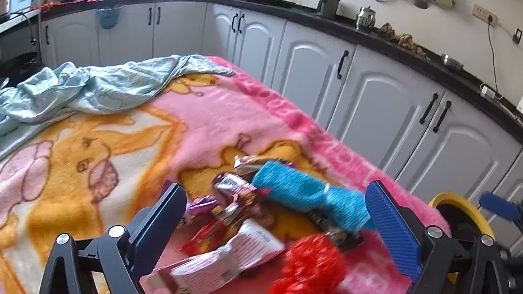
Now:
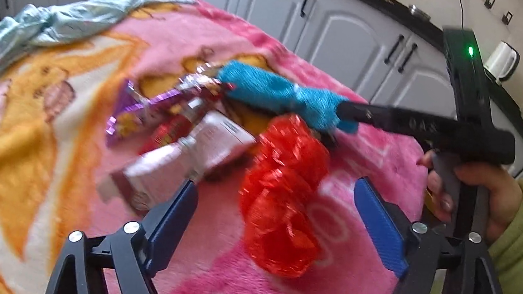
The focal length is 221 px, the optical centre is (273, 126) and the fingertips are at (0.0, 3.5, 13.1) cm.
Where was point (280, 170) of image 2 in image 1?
[300, 284]
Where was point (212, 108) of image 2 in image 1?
[247, 213]
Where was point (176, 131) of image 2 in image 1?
[215, 235]
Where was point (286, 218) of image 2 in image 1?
out of view
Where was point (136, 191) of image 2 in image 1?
[180, 286]
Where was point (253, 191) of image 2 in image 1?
out of view
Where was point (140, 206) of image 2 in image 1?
out of view
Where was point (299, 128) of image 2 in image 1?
[320, 247]
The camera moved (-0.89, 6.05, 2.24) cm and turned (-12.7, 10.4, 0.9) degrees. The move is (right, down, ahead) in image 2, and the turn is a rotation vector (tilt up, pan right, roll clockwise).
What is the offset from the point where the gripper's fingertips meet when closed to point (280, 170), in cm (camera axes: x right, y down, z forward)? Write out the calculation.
Same point in image 1: (300, 284)
Lens distortion: too large to triangulate
Estimated depth: about 13.9 cm
Right of the camera = (x - centre x) * depth / focal length = (280 - 273) * 13.9 / 221 = 0.4 cm
Down from the camera = (y - centre y) * depth / focal length = (170 - 126) * 13.9 / 221 = 2.8 cm
Offset = (right, down, depth) - fingertips = (0.4, 2.8, 13.9) - (0.0, 3.5, 13.1) = (0.4, -0.7, 0.8) cm
Is that point where the fingertips would close? maybe
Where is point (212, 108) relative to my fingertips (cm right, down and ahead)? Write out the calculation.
Same point in image 1: (247, 213)
Lens distortion: too large to triangulate
Estimated depth: about 20.6 cm
Right of the camera: about -5.9 cm
Down from the camera: about -1.7 cm
Offset = (right, down, depth) - fingertips = (-5.9, -1.7, 20.6) - (0.0, 3.5, 13.1) = (-5.9, -5.2, 7.5) cm
Is that point where the fingertips would close? no
